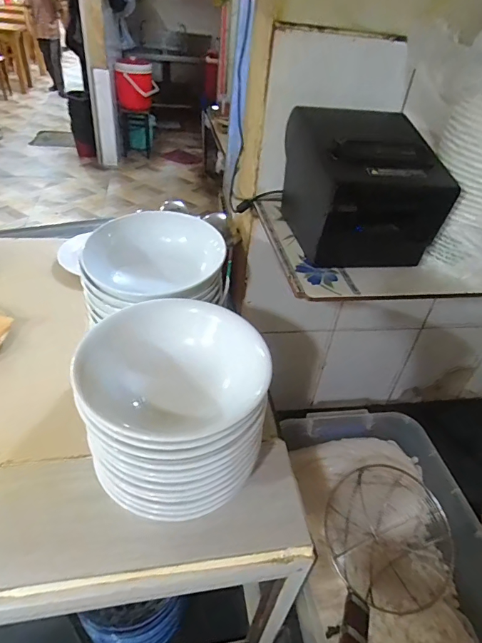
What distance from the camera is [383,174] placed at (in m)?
0.447

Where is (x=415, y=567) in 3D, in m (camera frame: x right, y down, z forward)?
(0.285, 0.401, 0.684)

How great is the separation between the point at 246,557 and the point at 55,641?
42.9cm

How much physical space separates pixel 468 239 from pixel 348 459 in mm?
449

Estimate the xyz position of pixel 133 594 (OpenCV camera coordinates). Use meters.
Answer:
(-0.120, 0.305, 0.469)

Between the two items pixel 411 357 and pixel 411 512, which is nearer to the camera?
pixel 411 512

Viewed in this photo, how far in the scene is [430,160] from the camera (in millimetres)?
481

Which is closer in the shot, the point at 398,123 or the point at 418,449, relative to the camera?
the point at 398,123

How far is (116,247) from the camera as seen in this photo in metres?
0.614

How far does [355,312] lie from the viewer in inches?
33.27

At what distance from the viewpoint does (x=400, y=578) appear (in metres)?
0.677

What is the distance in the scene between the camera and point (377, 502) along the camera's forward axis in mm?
724

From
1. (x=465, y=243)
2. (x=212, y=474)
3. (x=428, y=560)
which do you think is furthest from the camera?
(x=428, y=560)

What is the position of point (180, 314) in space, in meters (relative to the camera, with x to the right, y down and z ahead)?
(-0.068, -0.008, 0.475)

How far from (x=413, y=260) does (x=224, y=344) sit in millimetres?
261

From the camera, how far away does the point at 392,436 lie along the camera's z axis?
80.5 cm

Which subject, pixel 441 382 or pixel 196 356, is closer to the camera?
pixel 196 356

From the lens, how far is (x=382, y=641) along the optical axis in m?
0.622

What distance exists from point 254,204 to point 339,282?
0.748 ft

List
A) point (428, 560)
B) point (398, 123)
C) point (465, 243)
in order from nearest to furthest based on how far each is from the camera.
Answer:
point (465, 243)
point (398, 123)
point (428, 560)

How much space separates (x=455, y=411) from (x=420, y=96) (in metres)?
0.764

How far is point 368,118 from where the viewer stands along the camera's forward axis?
0.546 metres

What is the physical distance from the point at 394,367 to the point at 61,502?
797mm
